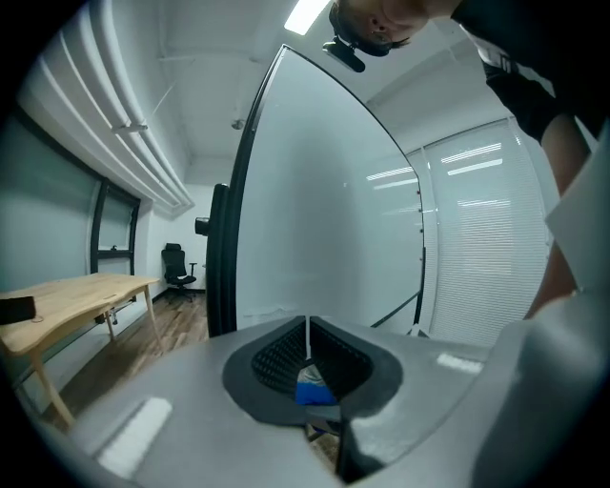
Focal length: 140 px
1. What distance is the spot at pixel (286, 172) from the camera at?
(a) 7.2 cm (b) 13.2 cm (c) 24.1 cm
(c)
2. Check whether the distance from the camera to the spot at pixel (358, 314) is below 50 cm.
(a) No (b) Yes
(b)
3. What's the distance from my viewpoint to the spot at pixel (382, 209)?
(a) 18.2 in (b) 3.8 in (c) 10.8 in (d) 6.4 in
(a)
